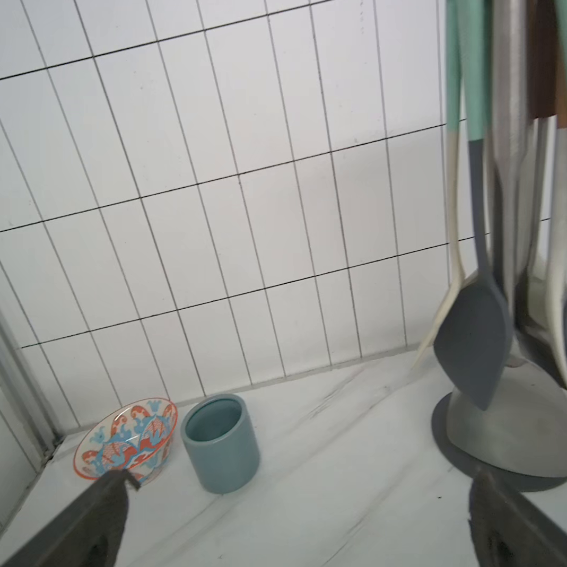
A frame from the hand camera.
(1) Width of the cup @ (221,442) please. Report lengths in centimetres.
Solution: 7.2 cm.
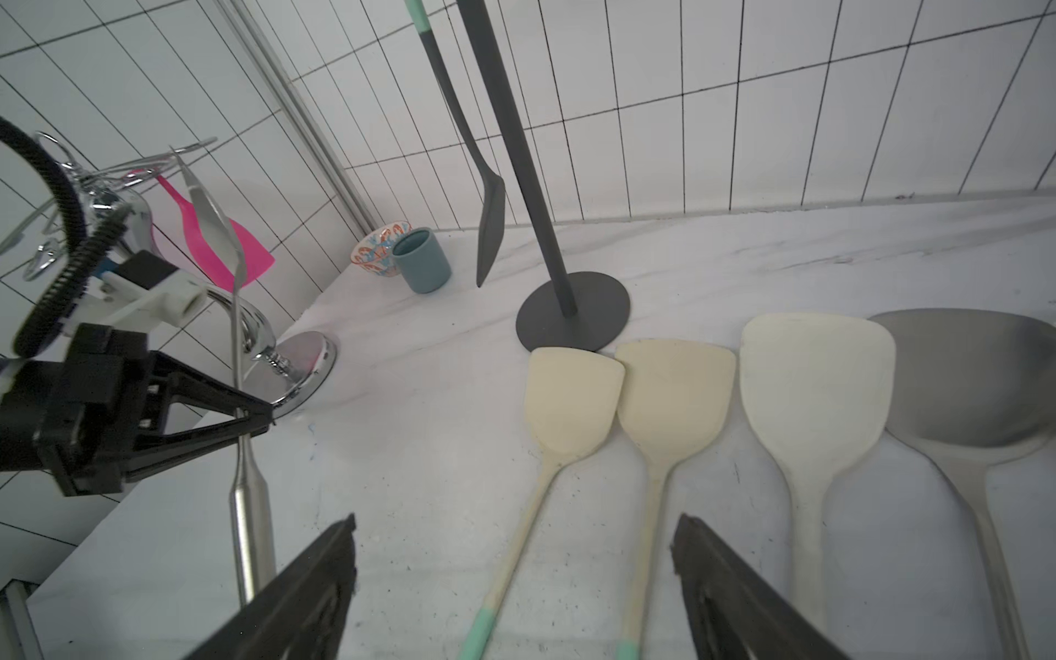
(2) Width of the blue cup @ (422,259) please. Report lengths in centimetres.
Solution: 7.3 cm.
